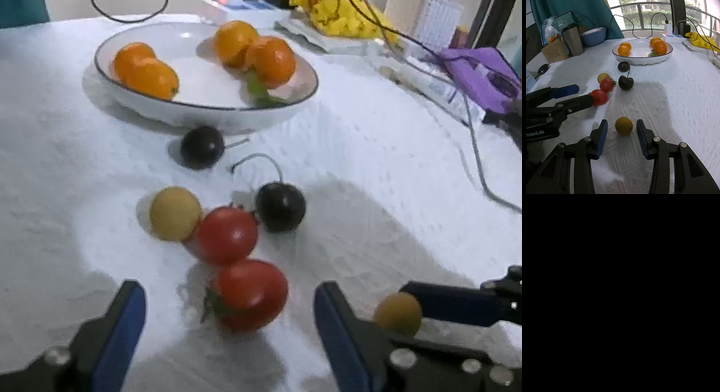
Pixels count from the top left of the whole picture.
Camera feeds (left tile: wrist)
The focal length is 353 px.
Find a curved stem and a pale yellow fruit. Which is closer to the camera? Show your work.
Curved stem: pixel (266, 156), depth ≈ 23.1 cm
Pale yellow fruit: pixel (175, 213), depth ≈ 16.1 cm
Comparison: 16.1 < 23.1
Closer to the camera: pale yellow fruit
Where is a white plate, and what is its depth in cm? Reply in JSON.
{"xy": [115, 88], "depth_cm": 21.0}
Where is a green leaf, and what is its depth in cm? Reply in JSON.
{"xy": [263, 91], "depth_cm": 26.6}
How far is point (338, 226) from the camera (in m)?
0.197
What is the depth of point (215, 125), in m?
0.215
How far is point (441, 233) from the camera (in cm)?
20.8
